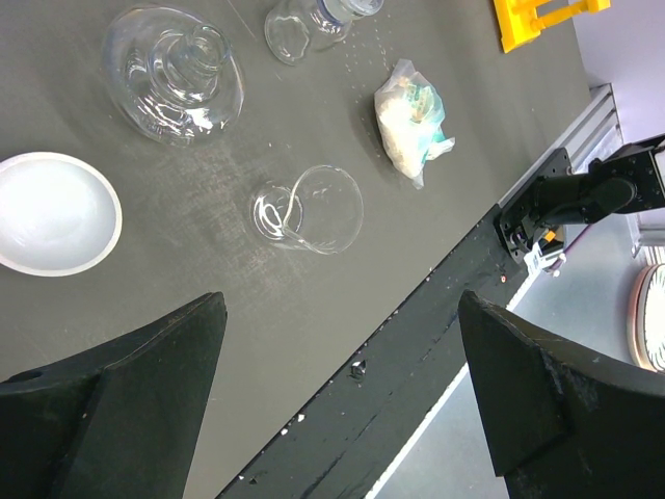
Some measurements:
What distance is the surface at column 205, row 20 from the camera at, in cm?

27.8 centimeters

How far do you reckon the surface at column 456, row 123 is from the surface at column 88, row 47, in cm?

34.6 centimeters

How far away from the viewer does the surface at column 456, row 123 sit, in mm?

444 millimeters

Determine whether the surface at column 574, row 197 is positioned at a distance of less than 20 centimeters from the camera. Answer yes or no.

no

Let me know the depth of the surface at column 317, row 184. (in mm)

339 millimeters

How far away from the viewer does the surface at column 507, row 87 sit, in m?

0.502 meters

